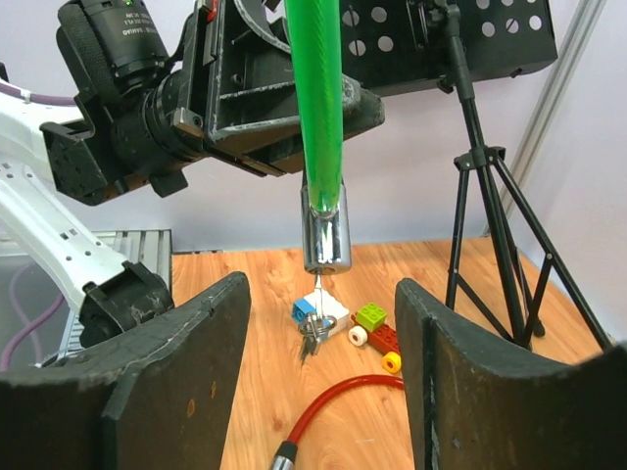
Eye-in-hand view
How far from pixel (89,263) is pixel (14,147) (millimeters)? Answer in a sentence. My estimate is 129mm.
How far from pixel (106,273) is pixel (468,205) (millimeters)? Answer in a sentence. My estimate is 743mm.
How far from pixel (162,22) is pixel (265,432) (millimeters)? Answer in a sentence. My estimate is 556mm.
Please report the distance between the lens and pixel (106,273). (Unit: millimeters) Tell me briefly. Somewhere near 449mm.
